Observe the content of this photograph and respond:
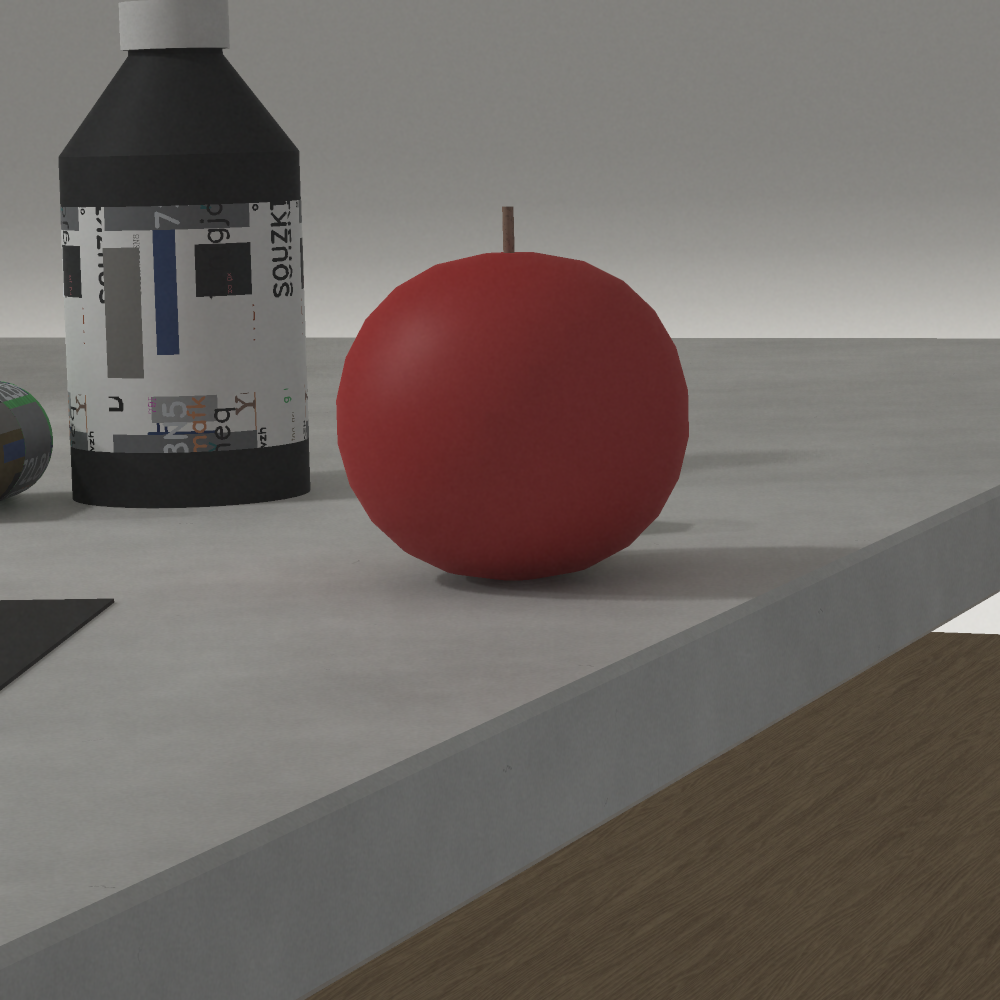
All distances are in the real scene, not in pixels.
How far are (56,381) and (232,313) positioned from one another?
0.479 metres

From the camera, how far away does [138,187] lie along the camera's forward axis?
2.823 ft

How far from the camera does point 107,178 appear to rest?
2.834 ft

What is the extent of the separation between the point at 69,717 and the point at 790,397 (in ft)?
2.082

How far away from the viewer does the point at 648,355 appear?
692mm

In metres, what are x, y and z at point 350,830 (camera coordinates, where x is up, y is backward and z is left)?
(-0.050, -0.492, 0.023)

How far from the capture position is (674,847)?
11.913 ft

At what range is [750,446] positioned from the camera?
0.993 m

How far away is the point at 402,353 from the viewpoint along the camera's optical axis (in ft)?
2.253

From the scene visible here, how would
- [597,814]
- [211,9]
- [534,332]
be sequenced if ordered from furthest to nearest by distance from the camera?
[211,9] > [534,332] > [597,814]

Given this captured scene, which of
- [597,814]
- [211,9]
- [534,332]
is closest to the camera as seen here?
[597,814]

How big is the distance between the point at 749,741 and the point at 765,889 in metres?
0.824

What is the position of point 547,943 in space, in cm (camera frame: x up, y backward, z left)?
(-44.3, -322.0, -4.7)

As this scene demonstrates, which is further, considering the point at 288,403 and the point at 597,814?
the point at 288,403

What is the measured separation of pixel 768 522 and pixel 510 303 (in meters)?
0.145

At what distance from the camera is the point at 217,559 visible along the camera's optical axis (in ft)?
2.502

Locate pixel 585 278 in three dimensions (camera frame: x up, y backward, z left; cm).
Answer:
(4.8, -69.6, -1.8)

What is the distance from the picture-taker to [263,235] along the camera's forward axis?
87.1cm

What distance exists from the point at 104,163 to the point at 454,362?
217mm

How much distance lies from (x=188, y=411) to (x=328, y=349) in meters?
0.620

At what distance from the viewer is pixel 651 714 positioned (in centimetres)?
61.5

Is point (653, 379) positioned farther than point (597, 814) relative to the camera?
Yes

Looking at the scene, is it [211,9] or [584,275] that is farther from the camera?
[211,9]
